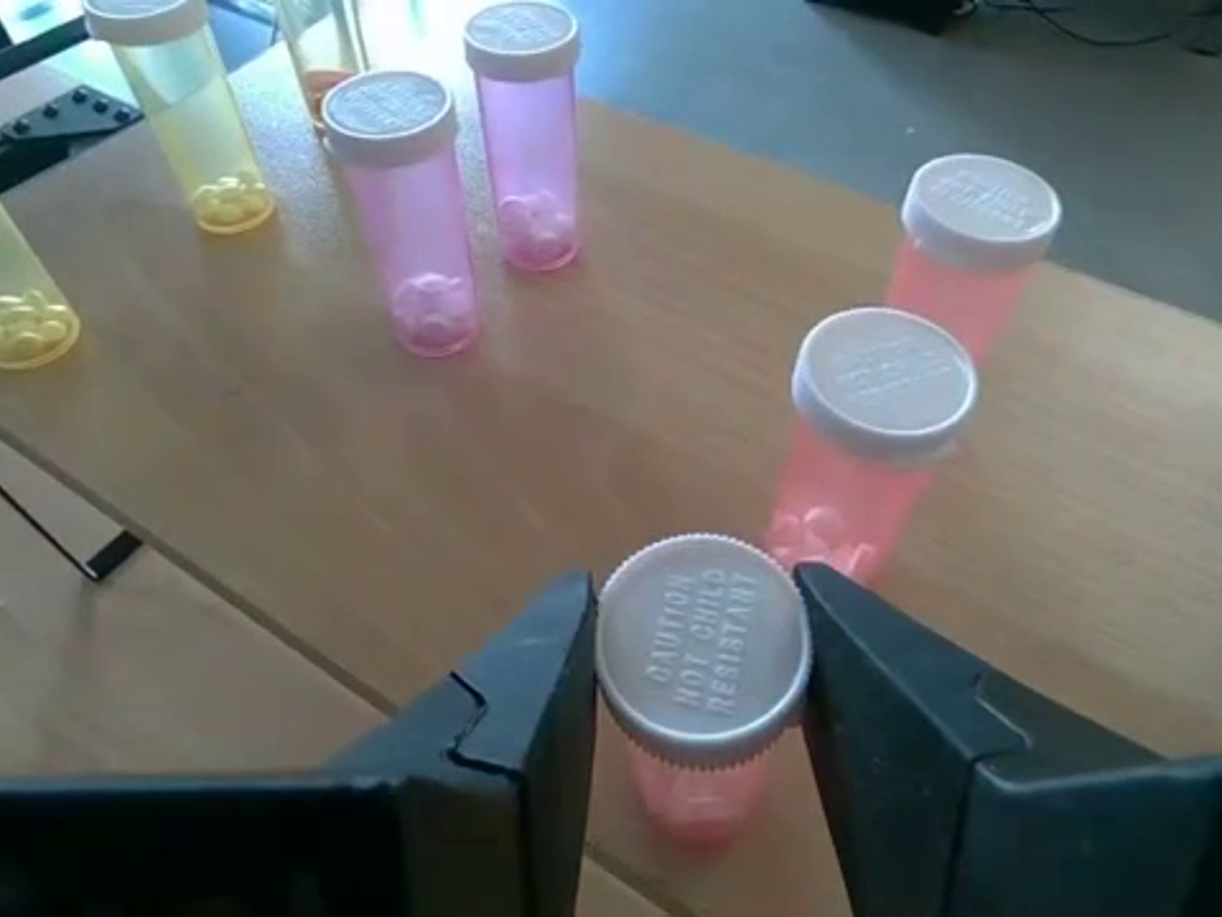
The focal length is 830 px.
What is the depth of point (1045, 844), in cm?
5.2
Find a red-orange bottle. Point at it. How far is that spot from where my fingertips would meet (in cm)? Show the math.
Where the fingertips would meet: at (703, 599), depth ≈ 10.9 cm
Red-orange bottle: at (698, 694), depth ≈ 8.9 cm
Forward = object depth - fingertip depth = 8.9 - 10.9 = -2.0 cm
Right of the fingertips ≈ -0.2 cm
Down from the fingertips ≈ 0.7 cm
Distance = √(forward² + right² + down²) = √((-2.0)² + (-0.2)² + 0.7²) = 2.1 cm
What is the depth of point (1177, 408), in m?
0.200
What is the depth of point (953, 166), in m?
0.153
